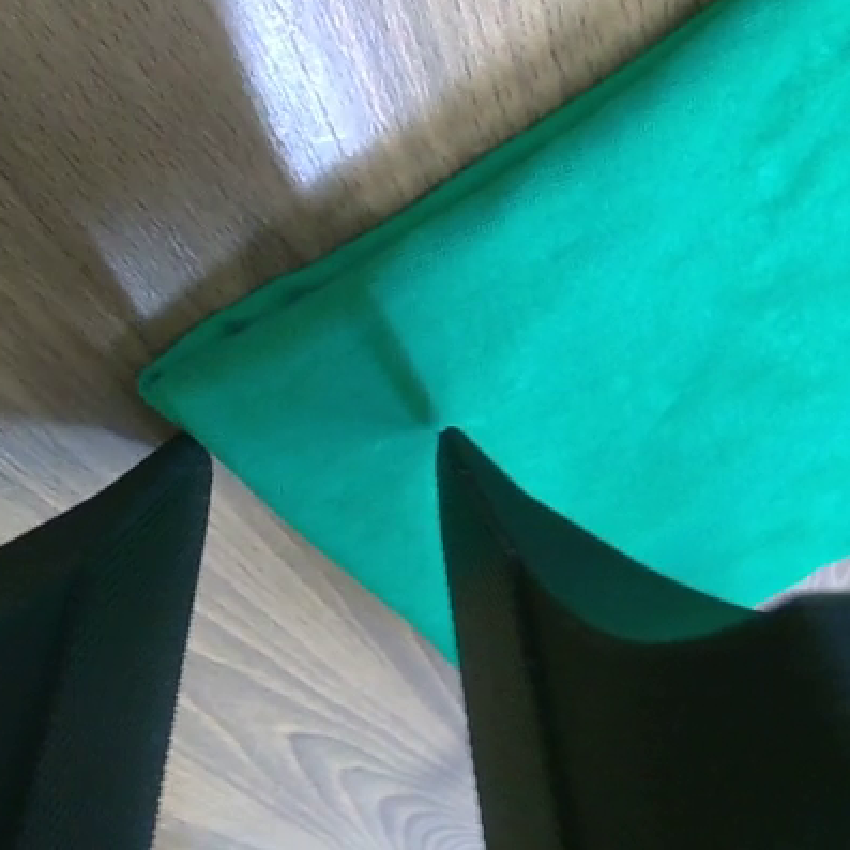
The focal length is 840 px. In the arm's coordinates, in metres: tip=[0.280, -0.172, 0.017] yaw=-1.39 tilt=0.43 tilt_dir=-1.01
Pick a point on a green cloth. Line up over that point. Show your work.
Green cloth: pixel (718, 309)
Going straight down, the gripper lands at: (316, 435)
Gap right in the image ≈ 0.087 m
Gap up in the image ≈ 0.003 m
Image right, in the arm's axes = (cos(yaw), sin(yaw)) = (cos(-1.39), sin(-1.39)) = (0.180, -0.984)
Image up, in the arm's axes = (-sin(yaw), cos(yaw)) = (0.984, 0.180)
Move = gap right · image right + gap up · image up = 0.087 · (0.180, -0.984) + 0.003 · (0.984, 0.180) = (0.019, -0.085) m
Goal = tip + move = (0.280, -0.172) + (0.019, -0.085) = (0.299, -0.257) m
Distance to move = √(0.019² + (-0.085)²) = 0.087 m
Lined up before the move (within 0.02 m)? 0.087 ≥ 0.02, so no
